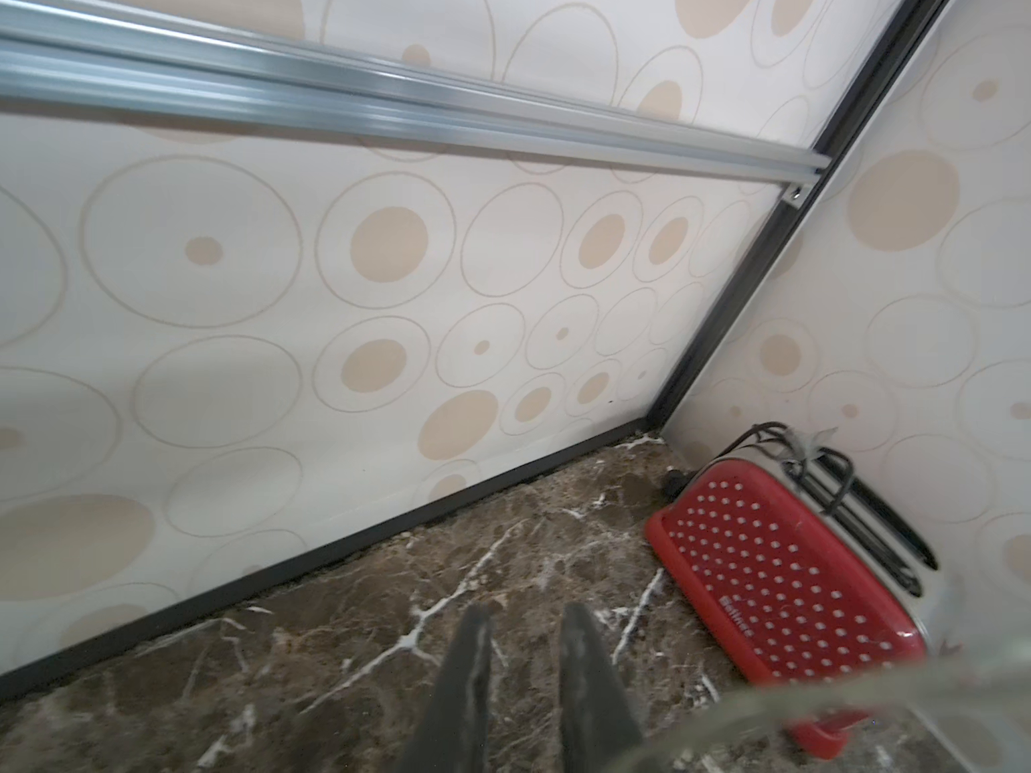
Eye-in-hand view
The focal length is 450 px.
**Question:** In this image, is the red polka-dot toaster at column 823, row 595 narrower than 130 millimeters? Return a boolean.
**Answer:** false

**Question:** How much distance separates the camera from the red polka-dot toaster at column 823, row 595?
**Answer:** Approximately 16.9 inches.

